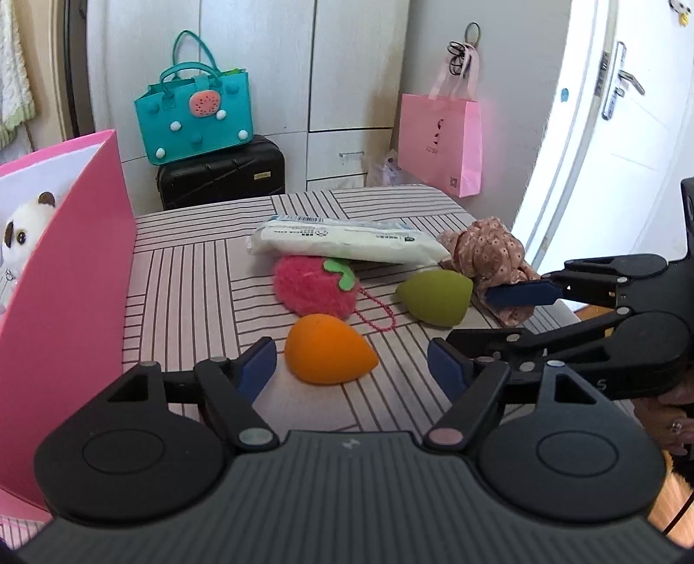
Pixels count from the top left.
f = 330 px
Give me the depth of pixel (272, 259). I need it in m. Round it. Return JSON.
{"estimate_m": 0.26}
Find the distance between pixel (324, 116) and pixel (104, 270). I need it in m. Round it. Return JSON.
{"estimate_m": 0.97}
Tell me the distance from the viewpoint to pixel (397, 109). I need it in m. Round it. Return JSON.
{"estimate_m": 1.08}
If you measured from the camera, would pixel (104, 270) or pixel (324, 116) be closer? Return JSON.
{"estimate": "pixel (104, 270)"}
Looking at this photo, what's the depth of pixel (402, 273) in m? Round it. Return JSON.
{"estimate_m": 0.26}
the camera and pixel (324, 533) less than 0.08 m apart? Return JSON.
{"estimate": true}
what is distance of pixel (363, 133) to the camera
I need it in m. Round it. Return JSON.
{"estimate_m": 1.09}
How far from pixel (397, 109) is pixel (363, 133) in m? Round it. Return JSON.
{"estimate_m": 0.16}
